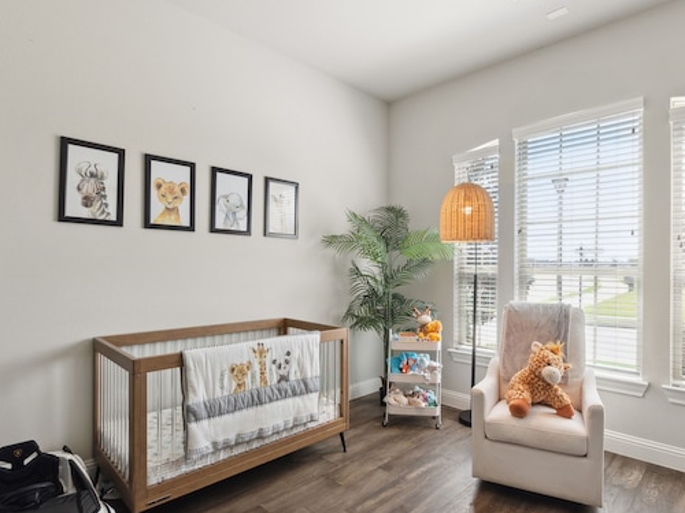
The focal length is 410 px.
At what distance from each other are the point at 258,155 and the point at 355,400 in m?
2.31

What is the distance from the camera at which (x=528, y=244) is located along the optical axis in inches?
127

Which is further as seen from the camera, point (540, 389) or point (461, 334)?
point (461, 334)

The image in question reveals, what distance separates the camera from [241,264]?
303cm

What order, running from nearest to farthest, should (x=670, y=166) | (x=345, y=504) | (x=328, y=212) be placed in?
(x=345, y=504)
(x=670, y=166)
(x=328, y=212)

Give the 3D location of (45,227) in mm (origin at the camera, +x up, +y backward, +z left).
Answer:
(149, -2208, 1555)

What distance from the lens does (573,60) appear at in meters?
2.99

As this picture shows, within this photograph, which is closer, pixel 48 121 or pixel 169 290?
pixel 48 121

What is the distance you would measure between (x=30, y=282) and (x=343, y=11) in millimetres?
2443

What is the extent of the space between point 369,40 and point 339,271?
1.86m

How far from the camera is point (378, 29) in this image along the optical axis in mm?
2945

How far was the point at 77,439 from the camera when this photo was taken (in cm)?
230

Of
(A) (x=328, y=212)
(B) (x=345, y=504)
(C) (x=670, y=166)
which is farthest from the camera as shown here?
(A) (x=328, y=212)

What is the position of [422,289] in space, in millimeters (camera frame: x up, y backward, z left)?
(-315, -3911, -767)

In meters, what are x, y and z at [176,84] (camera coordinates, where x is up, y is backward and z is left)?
(1.11, -2.70, 1.07)

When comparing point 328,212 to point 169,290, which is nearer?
point 169,290

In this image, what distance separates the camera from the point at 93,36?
238cm

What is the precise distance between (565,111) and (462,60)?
3.00 feet

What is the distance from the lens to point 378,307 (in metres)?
3.57

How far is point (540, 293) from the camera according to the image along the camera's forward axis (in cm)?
314

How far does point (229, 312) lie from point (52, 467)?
4.27 ft

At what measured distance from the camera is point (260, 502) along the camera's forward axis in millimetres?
2132

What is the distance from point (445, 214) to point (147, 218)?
207 centimetres
